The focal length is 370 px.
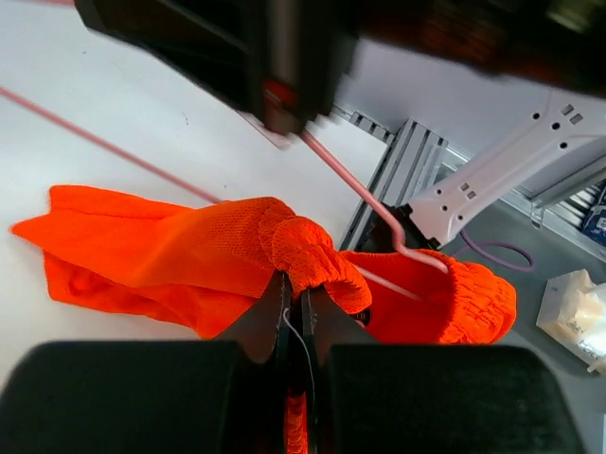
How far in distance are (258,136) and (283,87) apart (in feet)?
1.694

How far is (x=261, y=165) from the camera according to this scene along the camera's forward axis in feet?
1.875

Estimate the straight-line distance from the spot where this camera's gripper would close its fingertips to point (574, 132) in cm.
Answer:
30.0

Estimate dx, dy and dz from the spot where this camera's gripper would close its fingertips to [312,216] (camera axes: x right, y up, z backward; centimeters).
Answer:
(1.5, 4.1, -41.0)

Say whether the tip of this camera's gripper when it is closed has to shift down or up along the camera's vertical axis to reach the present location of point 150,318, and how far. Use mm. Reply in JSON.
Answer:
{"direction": "down", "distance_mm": 85}

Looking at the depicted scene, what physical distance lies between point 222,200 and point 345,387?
51.2cm

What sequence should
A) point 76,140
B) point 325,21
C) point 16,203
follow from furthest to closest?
point 76,140 → point 16,203 → point 325,21

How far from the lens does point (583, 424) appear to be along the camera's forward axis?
21.13 inches

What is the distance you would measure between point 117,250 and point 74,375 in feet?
1.375

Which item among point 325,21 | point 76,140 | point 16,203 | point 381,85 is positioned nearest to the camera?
point 325,21

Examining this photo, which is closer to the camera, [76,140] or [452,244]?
[76,140]

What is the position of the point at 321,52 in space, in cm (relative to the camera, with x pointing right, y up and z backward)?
(0.4, 3.9, -8.0)

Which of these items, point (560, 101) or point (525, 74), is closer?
point (525, 74)

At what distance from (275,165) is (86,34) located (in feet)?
1.206

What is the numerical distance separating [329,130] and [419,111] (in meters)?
0.184

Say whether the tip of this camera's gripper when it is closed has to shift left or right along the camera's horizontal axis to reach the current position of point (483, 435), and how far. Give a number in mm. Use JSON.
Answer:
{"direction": "right", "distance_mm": 17}

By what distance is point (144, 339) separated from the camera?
16.83 inches

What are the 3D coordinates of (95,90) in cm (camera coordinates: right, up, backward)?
(-31.2, 20.9, -54.5)

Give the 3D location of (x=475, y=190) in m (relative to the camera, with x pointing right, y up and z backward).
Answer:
(0.173, 0.040, -0.370)

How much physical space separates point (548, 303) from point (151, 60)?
76.0 cm

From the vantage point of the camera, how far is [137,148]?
0.525 m

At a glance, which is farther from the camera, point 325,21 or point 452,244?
point 452,244

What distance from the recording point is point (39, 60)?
0.540m

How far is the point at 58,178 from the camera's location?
477mm

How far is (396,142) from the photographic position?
2.236 ft

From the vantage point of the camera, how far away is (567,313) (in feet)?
1.824

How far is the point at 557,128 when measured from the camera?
0.321 meters
